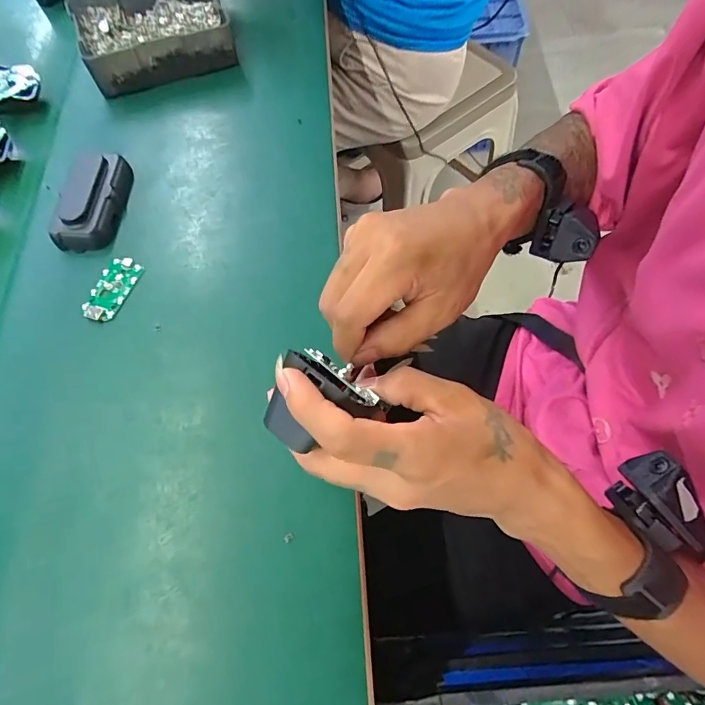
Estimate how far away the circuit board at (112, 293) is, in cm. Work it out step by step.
Edges: (131, 258), (91, 321)
Actual size ≈ 6.6 cm
Apparent size = √((131 − 91)² + (321 − 258)²) = 75 px
Focal length ≈ 440 px
Distance from the camera = focal length × actual size ÷ apparent size = 440 × 6.6 ÷ 75 = 38.7 cm
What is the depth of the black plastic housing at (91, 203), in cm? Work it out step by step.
Edges: (108, 153), (77, 253)
Actual size ≈ 10.0 cm
Apparent size = √((108 − 77)² + (253 − 153)²) = 105 px
Distance from the camera = focal length × actual size ÷ apparent size = 440 × 10.0 ÷ 105 = 41.9 cm
